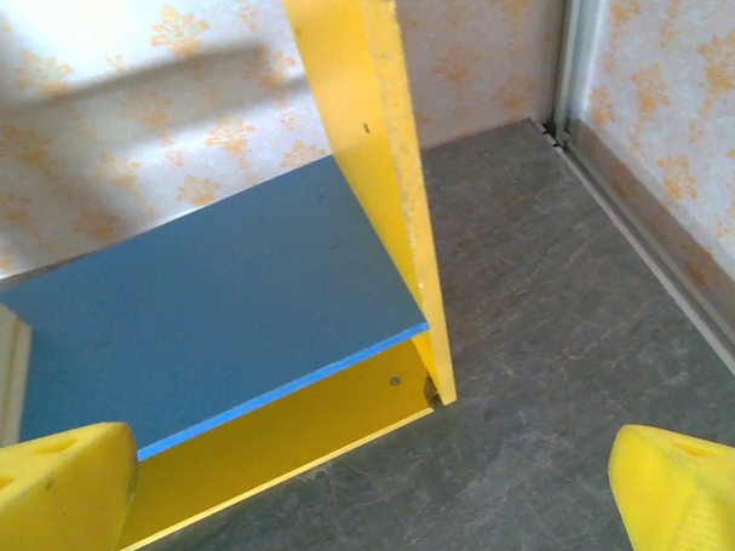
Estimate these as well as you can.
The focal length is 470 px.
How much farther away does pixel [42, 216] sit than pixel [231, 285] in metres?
0.237
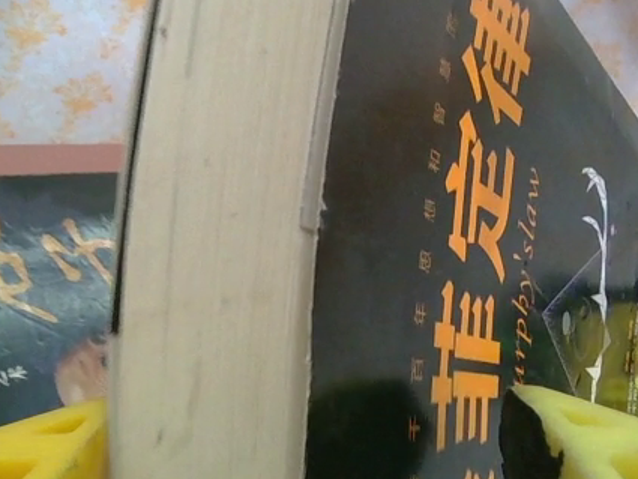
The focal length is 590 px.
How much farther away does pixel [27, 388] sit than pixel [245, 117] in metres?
0.106
